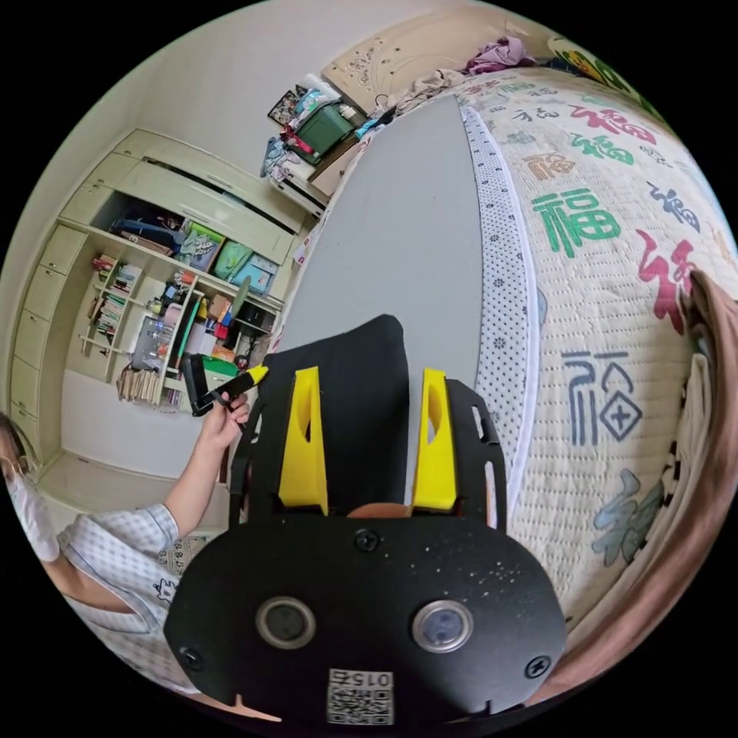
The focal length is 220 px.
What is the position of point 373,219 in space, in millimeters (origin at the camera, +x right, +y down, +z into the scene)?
(7, -318, 381)

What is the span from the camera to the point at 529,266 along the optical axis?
16.6cm

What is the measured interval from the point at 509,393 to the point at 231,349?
2657mm

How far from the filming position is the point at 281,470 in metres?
0.07

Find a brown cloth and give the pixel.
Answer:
(711, 369)

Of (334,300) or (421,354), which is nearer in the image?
(421,354)

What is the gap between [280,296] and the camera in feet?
7.11

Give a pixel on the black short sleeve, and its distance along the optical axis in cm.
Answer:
(361, 384), 24.9 cm

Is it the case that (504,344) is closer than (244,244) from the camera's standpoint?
Yes

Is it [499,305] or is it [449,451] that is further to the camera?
[499,305]

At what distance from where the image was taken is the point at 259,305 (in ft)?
6.56

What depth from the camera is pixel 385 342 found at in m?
0.24

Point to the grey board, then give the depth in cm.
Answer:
[415,215], 29.5 cm

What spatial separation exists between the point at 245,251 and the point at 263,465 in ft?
8.45

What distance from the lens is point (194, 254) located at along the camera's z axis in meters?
1.51

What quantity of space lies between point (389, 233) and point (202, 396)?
0.45 metres

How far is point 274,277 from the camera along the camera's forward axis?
7.079 feet

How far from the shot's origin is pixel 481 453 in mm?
72

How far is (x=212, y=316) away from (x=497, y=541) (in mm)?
2517

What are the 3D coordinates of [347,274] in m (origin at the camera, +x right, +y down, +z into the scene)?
(-0.041, -0.182, 0.373)
